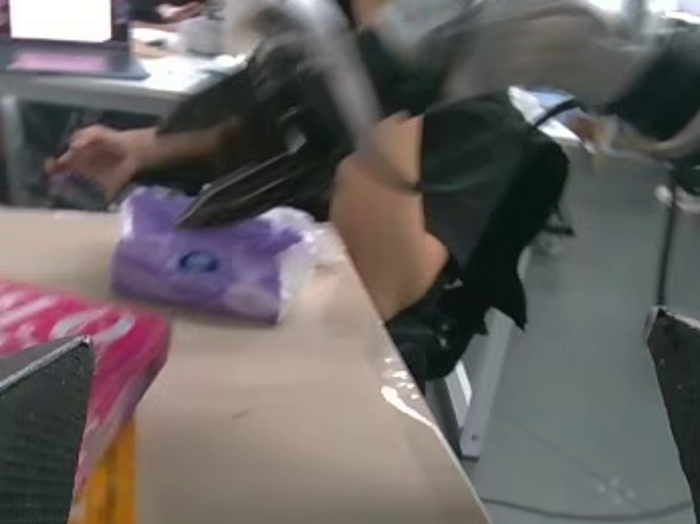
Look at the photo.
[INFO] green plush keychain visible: no
[INFO] can see the purple packet: yes
